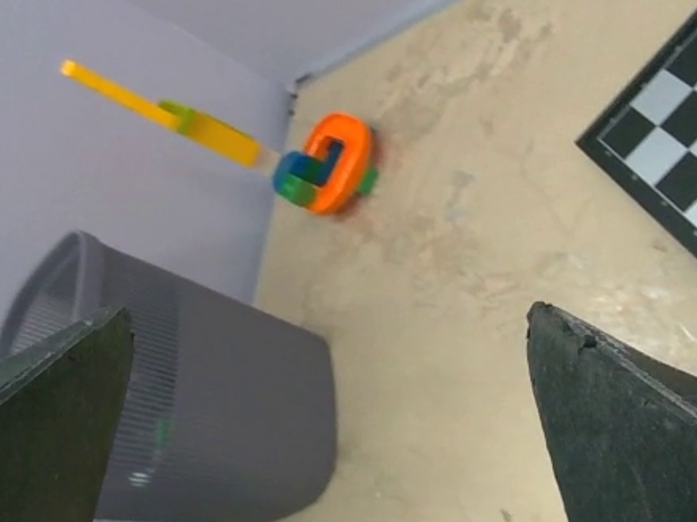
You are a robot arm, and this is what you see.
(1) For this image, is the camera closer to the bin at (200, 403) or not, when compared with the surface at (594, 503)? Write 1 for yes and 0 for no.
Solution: 0
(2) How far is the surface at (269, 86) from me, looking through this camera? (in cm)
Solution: 108.6 cm
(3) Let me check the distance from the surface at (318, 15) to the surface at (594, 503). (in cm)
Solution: 88.8 cm
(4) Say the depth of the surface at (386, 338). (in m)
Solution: 0.712 m
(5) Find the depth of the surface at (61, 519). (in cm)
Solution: 10.9 cm
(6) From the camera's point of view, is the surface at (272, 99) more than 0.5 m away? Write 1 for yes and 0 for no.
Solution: 1
